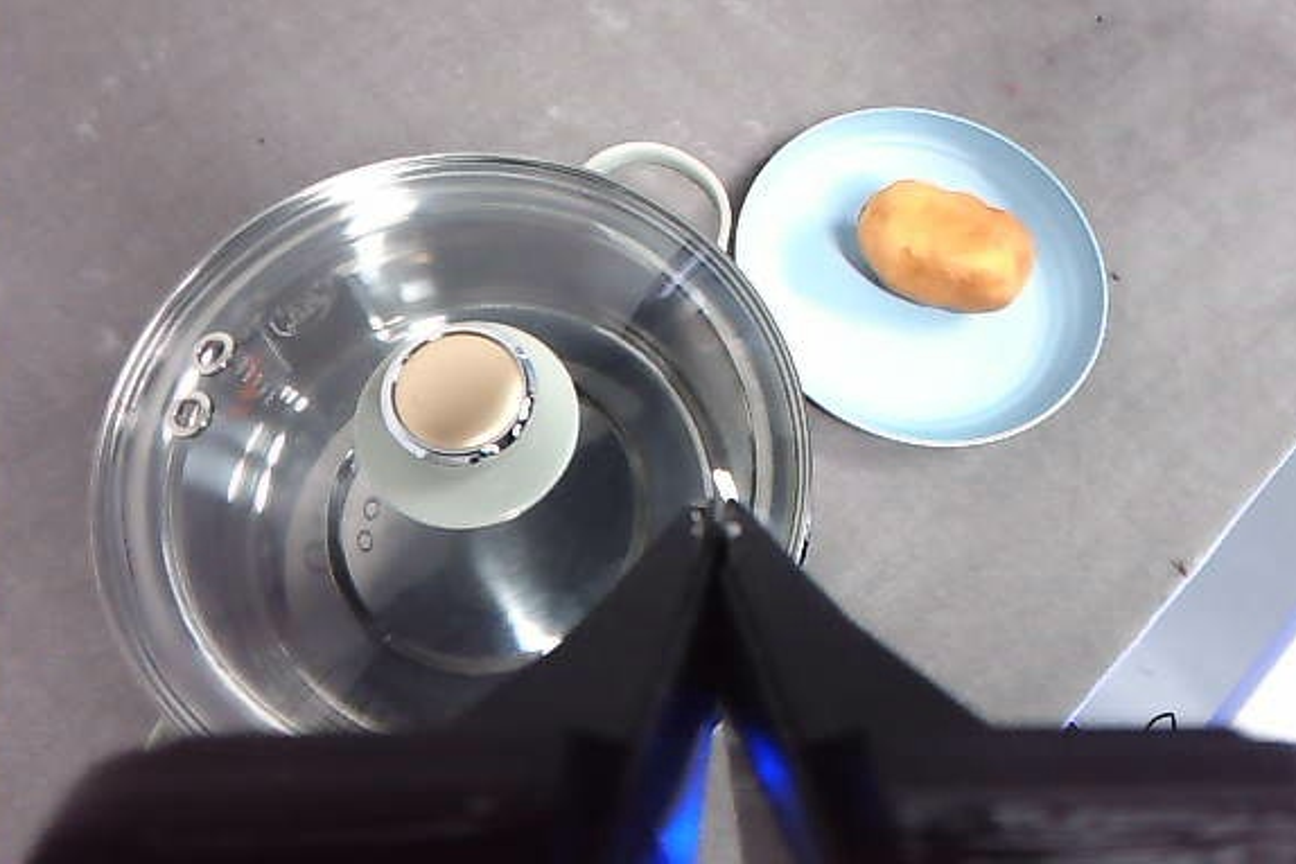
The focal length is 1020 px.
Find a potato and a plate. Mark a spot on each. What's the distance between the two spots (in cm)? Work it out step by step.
Potato: at (947, 244), depth ≈ 51.2 cm
Plate: at (969, 373), depth ≈ 53.9 cm
Gap across the image ≈ 6.8 cm
Depth gap = 53.9 - 51.2 = 2.7 cm
Straight-line distance = √(gap across the image² + depth gap²) = √(6.8² + 2.7²) = 7.3 cm
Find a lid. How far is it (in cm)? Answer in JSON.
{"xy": [244, 368], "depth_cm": 38.0}
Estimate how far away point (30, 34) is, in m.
0.568
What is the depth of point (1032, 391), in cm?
53.5
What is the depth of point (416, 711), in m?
0.391
